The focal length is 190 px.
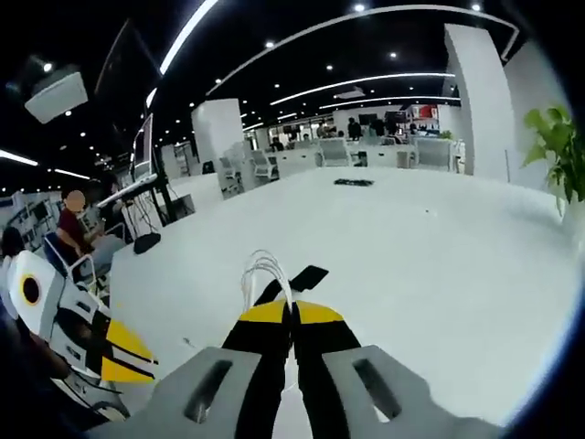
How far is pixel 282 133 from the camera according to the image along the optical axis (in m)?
4.701

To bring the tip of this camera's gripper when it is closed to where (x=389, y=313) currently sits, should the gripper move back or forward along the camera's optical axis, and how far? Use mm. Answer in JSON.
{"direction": "forward", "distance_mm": 54}

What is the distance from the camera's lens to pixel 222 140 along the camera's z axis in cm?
407.3

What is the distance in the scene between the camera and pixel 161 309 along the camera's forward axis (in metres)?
0.222

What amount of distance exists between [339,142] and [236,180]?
8.369 feet

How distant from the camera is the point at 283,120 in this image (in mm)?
4975

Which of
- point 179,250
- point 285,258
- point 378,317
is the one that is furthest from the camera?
point 179,250

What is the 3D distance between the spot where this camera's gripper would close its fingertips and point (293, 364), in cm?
8.7

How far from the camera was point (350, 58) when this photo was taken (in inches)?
108.58

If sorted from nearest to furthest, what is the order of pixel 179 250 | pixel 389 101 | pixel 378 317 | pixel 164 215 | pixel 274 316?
1. pixel 274 316
2. pixel 378 317
3. pixel 179 250
4. pixel 164 215
5. pixel 389 101

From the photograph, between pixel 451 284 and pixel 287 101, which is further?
pixel 287 101

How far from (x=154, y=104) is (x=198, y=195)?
327.0 cm

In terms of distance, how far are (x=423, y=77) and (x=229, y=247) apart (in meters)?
5.281

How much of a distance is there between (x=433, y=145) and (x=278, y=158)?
2360 millimetres

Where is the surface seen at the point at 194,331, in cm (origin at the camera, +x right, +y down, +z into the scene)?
(-12.0, 14.1, 18.9)

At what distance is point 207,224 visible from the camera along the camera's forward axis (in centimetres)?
53.8

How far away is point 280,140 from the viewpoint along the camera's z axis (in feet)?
15.508

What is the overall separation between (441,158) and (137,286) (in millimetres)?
2339

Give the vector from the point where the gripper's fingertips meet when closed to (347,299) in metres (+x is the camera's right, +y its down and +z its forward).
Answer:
(0.059, 0.045, 0.089)

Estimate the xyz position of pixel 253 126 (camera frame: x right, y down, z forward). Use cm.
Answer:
(-102.4, -254.3, 487.3)

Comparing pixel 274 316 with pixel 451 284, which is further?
pixel 451 284

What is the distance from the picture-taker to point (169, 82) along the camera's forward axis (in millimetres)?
2498

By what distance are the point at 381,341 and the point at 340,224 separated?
0.287 m

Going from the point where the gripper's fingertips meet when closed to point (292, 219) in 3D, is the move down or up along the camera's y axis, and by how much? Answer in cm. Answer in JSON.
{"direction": "up", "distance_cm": 5.4}

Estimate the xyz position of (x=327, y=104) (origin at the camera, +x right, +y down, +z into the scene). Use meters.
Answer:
(1.003, -3.086, 4.539)

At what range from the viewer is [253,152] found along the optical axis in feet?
11.433
